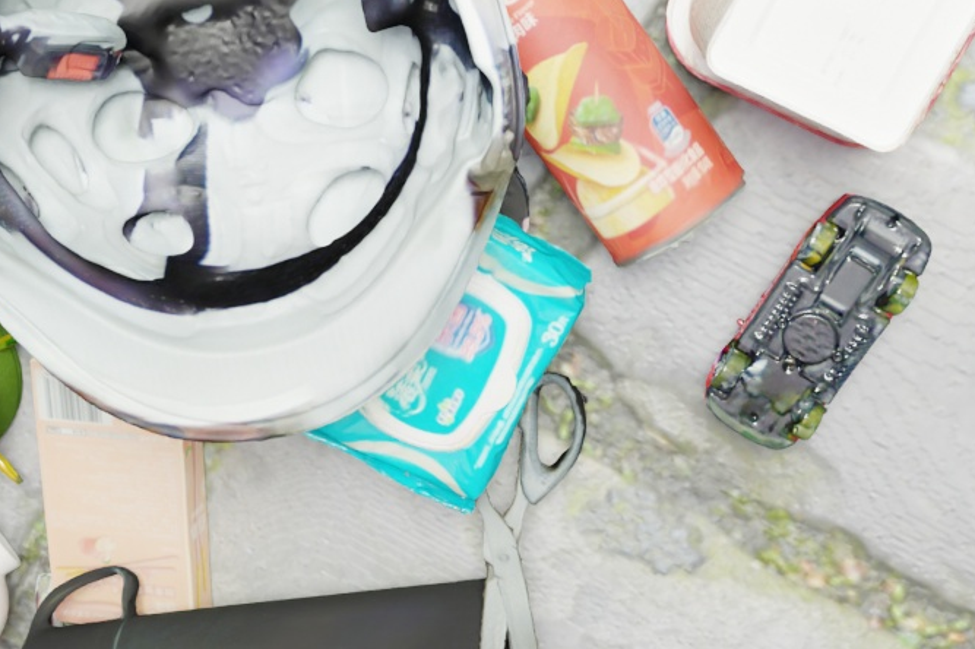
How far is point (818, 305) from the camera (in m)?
0.564
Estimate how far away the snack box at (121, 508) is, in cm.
71.5
